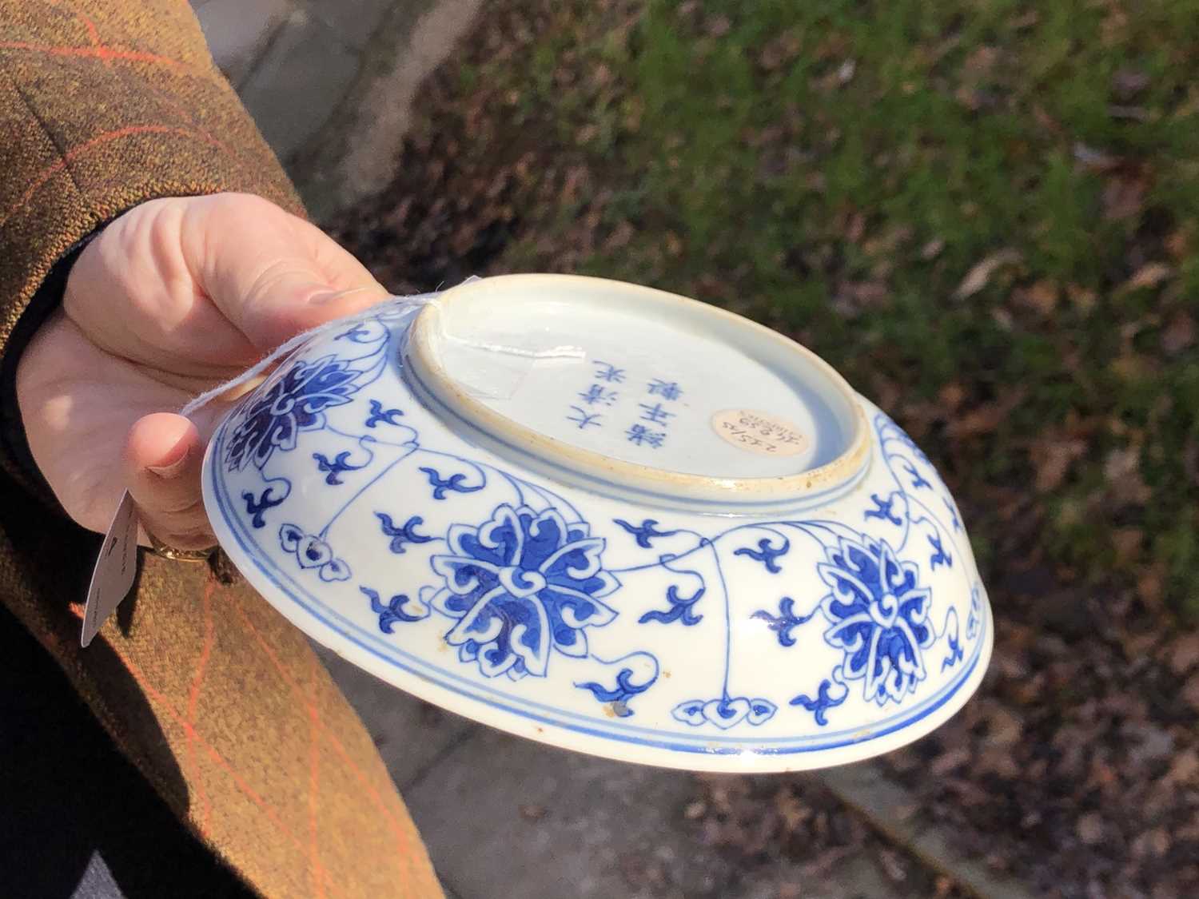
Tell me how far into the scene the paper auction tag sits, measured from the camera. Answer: 33.8 centimetres.
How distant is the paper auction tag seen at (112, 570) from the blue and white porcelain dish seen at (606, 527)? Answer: 13.6 centimetres.
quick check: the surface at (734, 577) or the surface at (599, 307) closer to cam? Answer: The surface at (734, 577).
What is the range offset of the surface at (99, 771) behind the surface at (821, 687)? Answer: 11.0 centimetres.
